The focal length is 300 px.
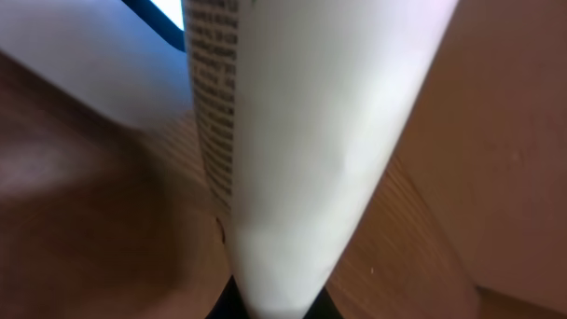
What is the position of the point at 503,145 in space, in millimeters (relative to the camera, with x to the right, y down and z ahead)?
(193, -12, 265)

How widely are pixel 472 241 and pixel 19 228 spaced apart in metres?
0.498

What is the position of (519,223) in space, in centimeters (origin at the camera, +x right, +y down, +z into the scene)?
(27.1, 7.3, 34.7)

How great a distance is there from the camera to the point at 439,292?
45.5 centimetres

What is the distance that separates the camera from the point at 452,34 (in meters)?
0.205

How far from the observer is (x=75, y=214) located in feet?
0.428

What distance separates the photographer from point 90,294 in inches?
5.38

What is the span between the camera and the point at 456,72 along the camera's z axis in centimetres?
22.7

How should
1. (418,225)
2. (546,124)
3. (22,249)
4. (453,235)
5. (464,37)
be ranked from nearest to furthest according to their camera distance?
1. (22,249)
2. (464,37)
3. (546,124)
4. (418,225)
5. (453,235)

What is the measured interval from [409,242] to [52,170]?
0.363 metres

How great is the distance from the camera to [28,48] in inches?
4.50

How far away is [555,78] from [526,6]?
0.058 meters

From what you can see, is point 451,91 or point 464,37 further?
point 451,91

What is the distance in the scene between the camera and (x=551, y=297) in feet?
1.509

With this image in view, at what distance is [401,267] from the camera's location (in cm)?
35.8

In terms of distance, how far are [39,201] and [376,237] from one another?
0.280 metres

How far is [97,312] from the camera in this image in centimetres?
13.9

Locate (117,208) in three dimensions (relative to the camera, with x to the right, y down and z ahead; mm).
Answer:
(-79, 23, 142)

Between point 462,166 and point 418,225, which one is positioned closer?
point 462,166

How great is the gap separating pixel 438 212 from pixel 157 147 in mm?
381

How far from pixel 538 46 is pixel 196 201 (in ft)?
0.746

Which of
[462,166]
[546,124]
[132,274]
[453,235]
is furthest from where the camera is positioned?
[453,235]
